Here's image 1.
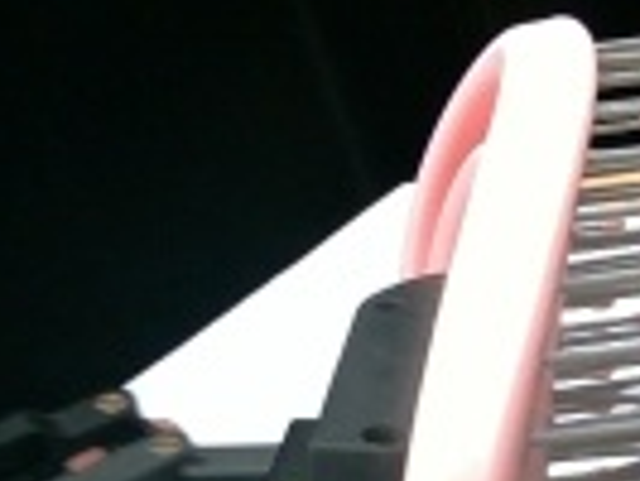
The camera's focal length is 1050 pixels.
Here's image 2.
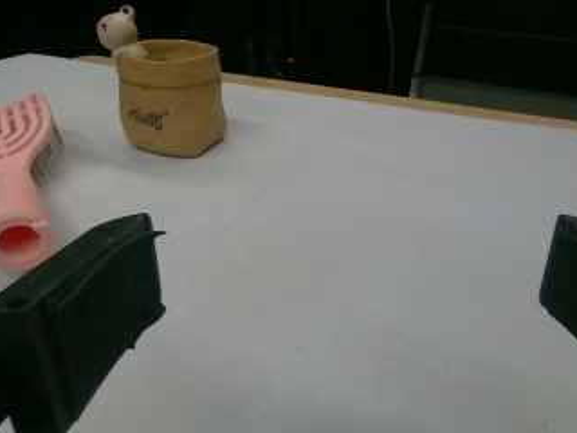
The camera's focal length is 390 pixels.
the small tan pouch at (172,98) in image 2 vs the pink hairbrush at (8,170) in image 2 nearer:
the pink hairbrush
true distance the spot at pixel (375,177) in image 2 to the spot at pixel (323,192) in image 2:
0.05 meters
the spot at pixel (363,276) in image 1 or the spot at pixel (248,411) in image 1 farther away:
the spot at pixel (363,276) in image 1
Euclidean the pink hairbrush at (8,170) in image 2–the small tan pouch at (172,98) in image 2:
0.11 meters
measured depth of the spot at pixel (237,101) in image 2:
0.44 meters
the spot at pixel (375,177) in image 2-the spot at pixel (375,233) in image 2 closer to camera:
the spot at pixel (375,233) in image 2
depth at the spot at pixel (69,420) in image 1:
0.21 meters
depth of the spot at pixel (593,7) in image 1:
1.55 meters
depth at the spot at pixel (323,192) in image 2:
0.28 meters
